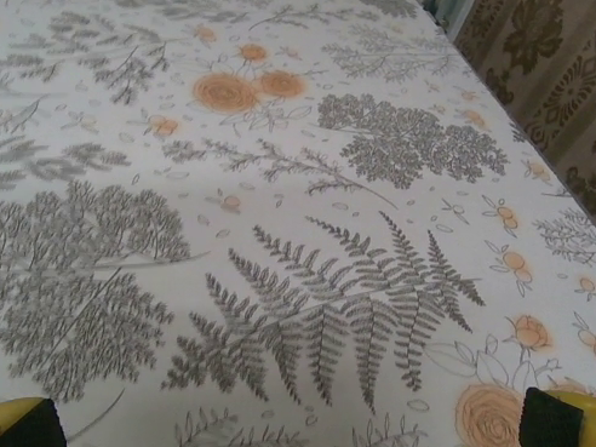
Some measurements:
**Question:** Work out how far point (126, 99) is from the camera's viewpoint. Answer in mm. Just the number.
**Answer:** 276

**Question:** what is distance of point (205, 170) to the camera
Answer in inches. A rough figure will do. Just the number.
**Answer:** 10

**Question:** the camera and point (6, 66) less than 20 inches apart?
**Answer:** Yes

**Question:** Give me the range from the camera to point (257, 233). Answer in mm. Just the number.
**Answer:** 233

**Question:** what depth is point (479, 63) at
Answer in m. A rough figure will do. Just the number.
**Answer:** 0.49

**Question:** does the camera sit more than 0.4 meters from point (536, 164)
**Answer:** No

